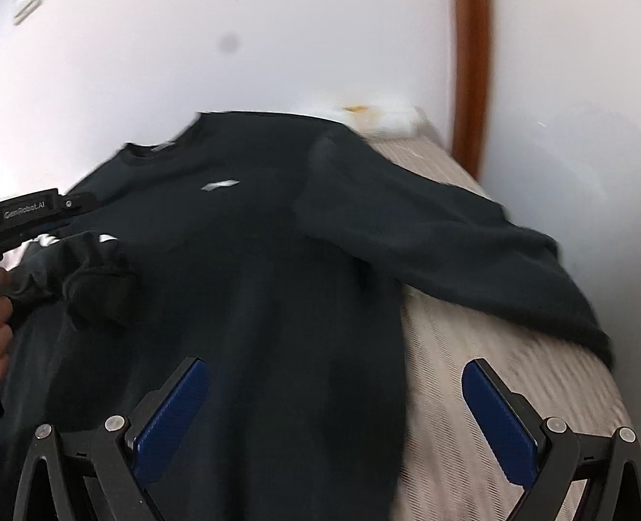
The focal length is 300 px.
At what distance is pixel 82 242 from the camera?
0.21 meters

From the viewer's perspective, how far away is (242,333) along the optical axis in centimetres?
21.7

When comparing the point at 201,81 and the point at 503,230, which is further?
the point at 201,81

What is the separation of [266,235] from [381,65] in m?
0.35

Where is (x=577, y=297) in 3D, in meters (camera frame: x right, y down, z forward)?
(0.226, 0.030, 0.190)

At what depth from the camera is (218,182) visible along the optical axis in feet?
1.36

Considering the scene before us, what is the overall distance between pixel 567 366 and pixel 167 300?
1.147 feet

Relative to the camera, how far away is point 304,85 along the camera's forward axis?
429 mm

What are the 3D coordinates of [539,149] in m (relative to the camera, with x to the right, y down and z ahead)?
(0.302, -0.160, 0.314)

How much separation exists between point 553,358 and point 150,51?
645 millimetres

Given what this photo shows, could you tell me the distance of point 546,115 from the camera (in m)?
0.28

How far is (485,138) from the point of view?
0.45 m

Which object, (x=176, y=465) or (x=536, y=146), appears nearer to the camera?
(x=176, y=465)

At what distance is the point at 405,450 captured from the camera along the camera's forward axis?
14.9 centimetres

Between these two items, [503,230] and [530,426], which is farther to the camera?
[503,230]

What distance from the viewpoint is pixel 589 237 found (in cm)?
24.6

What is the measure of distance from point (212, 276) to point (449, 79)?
0.49m

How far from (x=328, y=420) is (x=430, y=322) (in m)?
0.11

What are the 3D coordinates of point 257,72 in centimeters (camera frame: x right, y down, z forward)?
(-10.4, -30.1, 40.5)

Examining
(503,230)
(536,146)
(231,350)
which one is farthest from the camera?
(536,146)

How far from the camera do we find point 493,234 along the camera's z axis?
0.23 metres

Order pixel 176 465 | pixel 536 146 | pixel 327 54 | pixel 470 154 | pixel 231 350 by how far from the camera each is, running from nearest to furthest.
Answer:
pixel 176 465 < pixel 231 350 < pixel 536 146 < pixel 327 54 < pixel 470 154

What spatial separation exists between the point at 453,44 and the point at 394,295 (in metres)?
0.45
